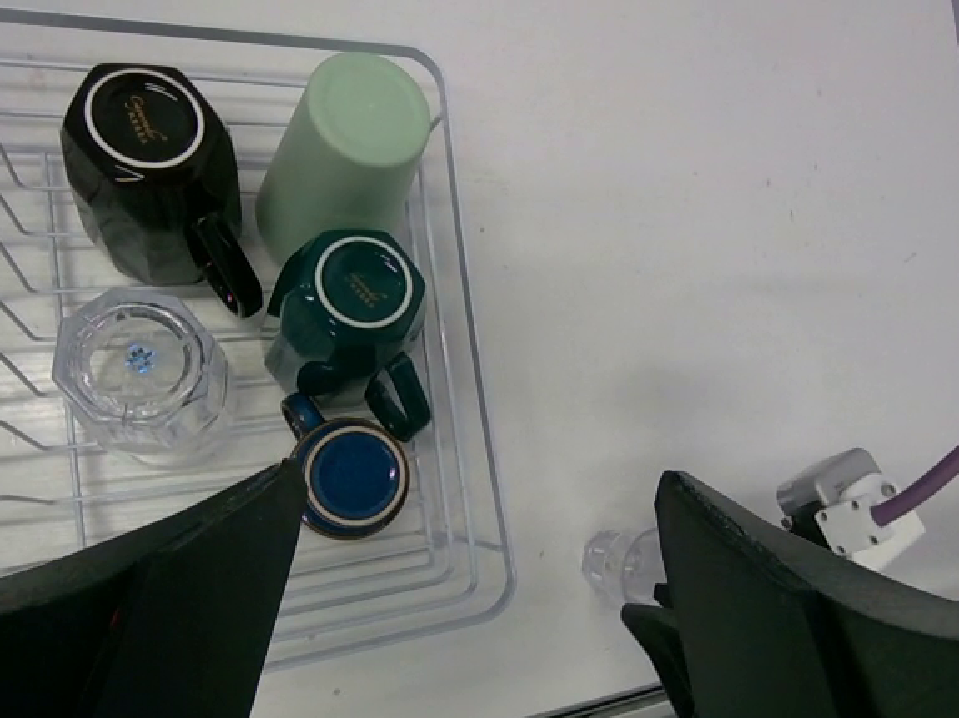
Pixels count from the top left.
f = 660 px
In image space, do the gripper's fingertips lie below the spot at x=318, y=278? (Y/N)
Y.
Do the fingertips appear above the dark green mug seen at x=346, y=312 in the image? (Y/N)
N.
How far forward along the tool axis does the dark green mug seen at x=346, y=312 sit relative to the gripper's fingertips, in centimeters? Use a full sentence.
In the pointing direction, the distance still to close between the jaws and the dark green mug seen at x=346, y=312 is 14.8 centimeters.
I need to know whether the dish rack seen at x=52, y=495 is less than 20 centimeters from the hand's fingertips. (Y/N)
N
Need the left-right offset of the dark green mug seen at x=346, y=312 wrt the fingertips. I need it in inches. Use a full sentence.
Measured sideways from the fingers, the position of the dark green mug seen at x=346, y=312 is 2.8 inches left.
